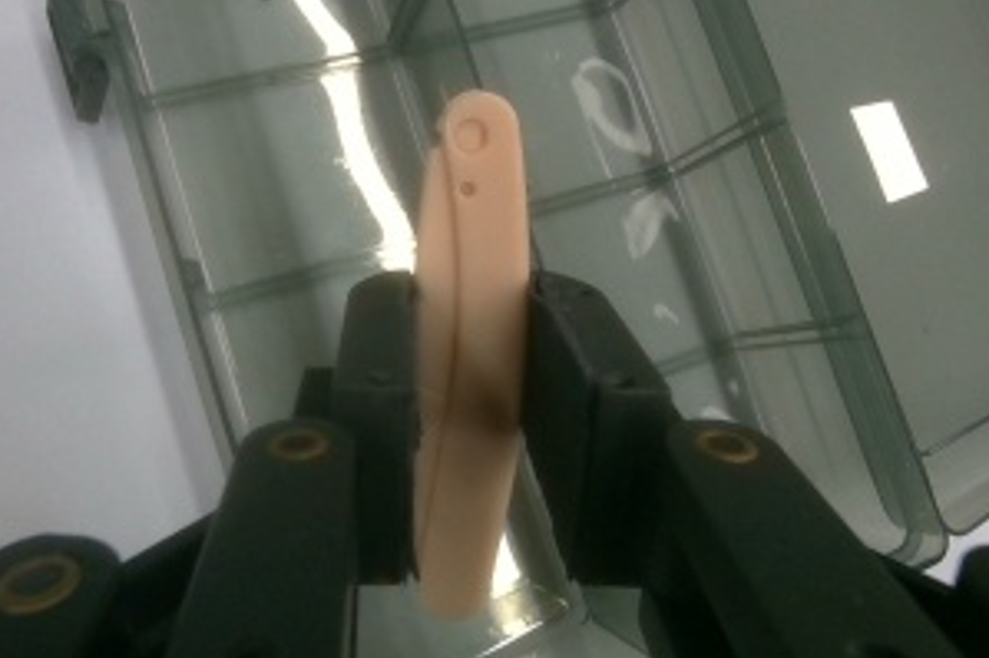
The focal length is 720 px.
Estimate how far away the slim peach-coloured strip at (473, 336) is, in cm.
9.3
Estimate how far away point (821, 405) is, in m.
0.168
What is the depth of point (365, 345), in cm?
7.6
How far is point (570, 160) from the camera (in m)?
0.184
